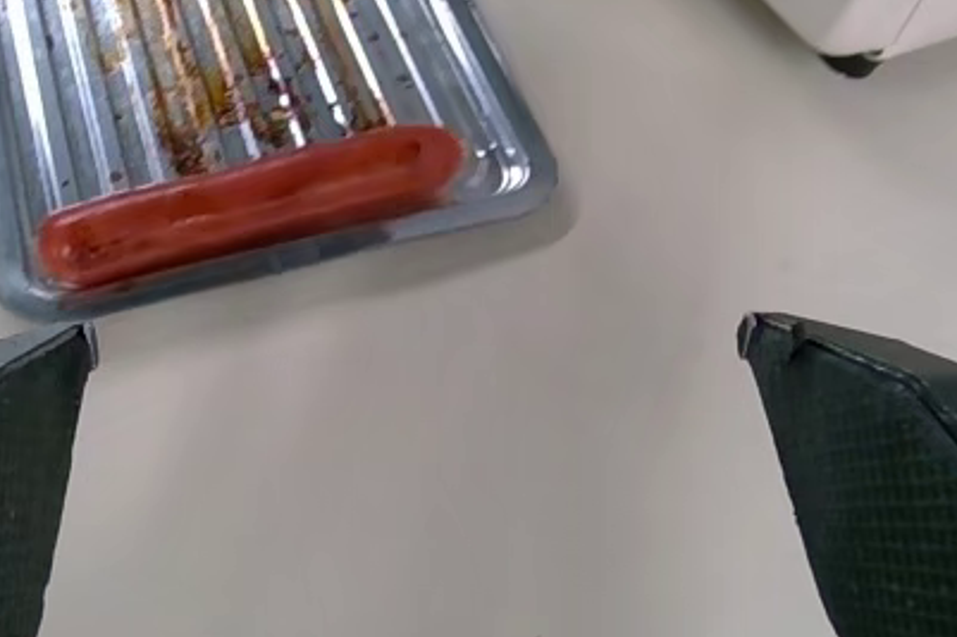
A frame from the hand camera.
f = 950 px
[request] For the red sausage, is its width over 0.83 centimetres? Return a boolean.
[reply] true
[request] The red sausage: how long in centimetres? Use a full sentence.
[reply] The longest side of the red sausage is approximately 10.3 centimetres.
